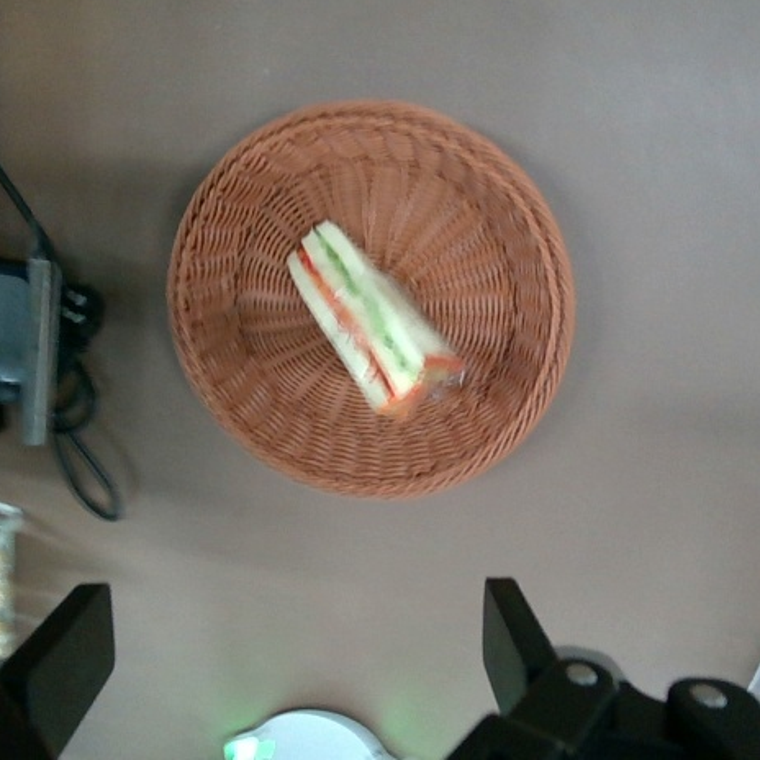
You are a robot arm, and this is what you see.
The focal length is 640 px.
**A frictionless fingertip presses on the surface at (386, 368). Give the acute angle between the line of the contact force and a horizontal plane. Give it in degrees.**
54 degrees

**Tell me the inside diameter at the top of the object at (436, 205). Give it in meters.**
0.28 m

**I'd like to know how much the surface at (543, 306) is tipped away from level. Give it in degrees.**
63 degrees

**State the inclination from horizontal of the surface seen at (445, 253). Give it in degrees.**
4 degrees

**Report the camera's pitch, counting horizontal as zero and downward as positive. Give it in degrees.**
67 degrees

